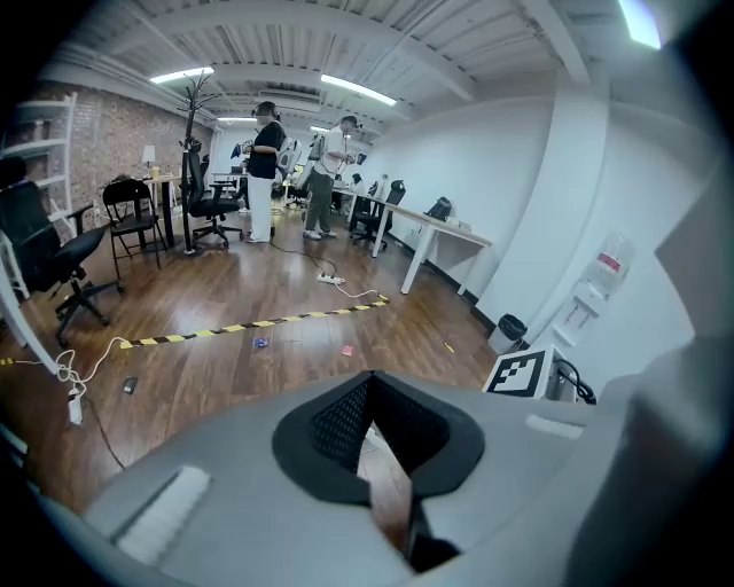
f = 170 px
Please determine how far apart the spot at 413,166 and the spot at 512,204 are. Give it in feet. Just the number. 7.5
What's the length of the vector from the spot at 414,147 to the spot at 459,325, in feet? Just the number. 11.8
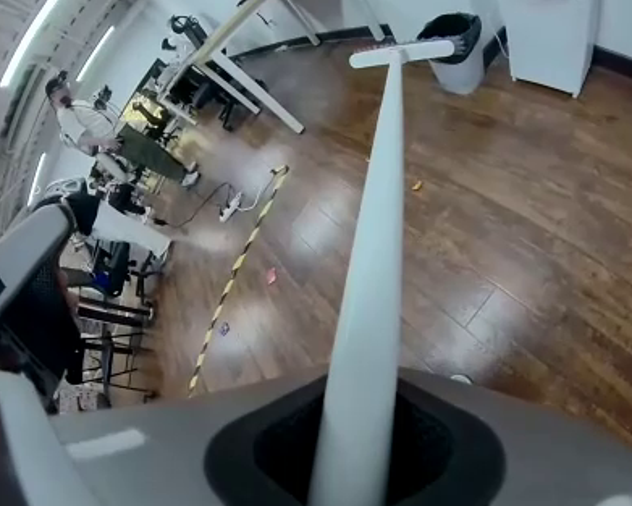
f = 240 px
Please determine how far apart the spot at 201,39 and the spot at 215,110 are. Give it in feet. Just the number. 5.2
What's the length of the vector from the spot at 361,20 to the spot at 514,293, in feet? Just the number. 6.6
